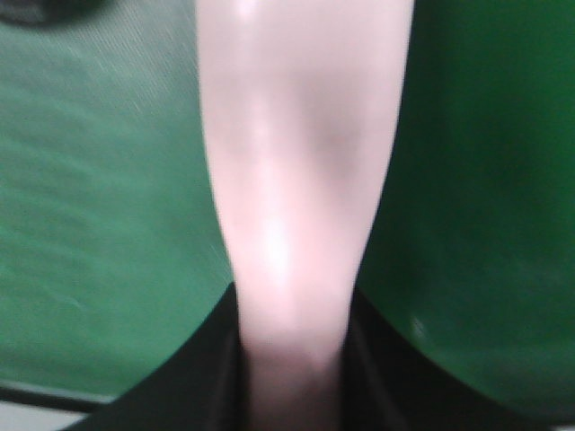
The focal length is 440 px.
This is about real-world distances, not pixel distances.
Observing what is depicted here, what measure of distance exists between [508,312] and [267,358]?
151 millimetres

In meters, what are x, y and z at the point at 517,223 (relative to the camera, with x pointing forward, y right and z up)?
(0.183, 0.093, -0.009)

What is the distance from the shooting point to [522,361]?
21.5 cm

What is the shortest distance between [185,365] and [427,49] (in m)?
0.128

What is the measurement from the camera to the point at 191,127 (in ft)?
0.551

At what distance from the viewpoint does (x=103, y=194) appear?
18.0 centimetres

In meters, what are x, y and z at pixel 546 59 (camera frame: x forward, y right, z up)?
(0.156, 0.090, 0.049)

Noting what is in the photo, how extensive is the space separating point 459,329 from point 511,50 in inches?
4.85

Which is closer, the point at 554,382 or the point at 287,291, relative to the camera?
the point at 287,291

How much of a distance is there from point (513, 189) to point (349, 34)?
0.126m

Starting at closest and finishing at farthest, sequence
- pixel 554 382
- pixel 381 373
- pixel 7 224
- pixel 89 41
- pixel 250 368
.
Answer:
pixel 381 373
pixel 250 368
pixel 89 41
pixel 7 224
pixel 554 382

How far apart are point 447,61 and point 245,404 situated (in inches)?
5.03

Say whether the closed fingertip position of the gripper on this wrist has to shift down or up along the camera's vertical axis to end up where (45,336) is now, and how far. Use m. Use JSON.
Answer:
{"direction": "down", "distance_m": 0.034}

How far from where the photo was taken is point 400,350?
3.27 inches

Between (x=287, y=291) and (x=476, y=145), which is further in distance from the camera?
(x=476, y=145)

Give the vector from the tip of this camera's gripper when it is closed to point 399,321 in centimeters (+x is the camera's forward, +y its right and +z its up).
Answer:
(8.6, 5.1, -2.6)

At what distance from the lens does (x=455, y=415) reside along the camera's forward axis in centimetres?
6.2

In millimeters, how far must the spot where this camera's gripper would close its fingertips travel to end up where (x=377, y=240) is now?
78

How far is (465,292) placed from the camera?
0.198 m

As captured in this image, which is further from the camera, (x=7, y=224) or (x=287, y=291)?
(x=7, y=224)

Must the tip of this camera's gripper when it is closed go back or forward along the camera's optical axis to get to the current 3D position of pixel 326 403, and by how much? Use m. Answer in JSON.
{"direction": "back", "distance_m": 0.024}

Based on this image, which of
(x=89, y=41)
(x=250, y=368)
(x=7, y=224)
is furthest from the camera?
(x=7, y=224)

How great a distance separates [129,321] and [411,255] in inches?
5.14

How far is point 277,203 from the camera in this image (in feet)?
0.292

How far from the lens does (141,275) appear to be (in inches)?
7.74

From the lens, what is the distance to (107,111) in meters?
0.166

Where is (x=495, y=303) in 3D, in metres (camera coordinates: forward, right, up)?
(0.201, 0.092, -0.046)
